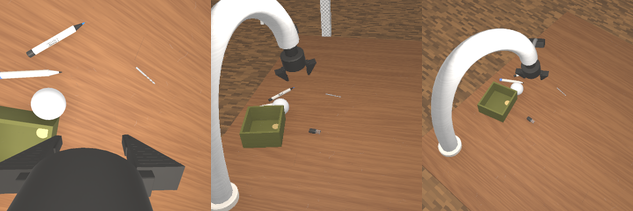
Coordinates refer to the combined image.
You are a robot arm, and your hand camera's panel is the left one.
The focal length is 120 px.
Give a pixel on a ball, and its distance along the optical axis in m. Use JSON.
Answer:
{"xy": [48, 103], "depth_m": 0.196}

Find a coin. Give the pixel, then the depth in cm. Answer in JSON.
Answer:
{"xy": [42, 132], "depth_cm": 25.8}

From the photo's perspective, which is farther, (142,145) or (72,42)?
(72,42)

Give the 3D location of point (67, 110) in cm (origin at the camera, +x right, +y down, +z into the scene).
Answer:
(-8.4, 1.1, 26.2)

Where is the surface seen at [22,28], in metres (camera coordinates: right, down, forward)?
(-0.149, -0.138, 0.215)

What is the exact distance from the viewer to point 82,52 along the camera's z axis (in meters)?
0.241

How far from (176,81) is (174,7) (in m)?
0.154

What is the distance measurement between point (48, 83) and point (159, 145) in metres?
0.314

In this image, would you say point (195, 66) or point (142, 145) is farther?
point (195, 66)

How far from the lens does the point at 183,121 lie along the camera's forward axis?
322 millimetres

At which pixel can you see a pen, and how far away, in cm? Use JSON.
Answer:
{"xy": [53, 40], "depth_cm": 21.8}

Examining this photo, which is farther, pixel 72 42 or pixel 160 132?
pixel 160 132

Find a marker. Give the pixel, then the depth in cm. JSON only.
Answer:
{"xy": [24, 74], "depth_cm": 22.1}

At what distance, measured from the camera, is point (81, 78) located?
252 millimetres

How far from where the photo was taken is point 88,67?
0.249 meters

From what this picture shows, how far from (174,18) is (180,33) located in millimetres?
33

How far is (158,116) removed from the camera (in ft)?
1.000

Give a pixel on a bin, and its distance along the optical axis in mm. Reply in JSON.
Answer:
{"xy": [0, 139], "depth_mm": 248}

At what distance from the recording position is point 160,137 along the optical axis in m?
0.320

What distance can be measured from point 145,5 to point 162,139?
0.310 metres

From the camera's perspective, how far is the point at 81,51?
0.788 feet

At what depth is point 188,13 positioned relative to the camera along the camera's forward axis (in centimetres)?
26.1
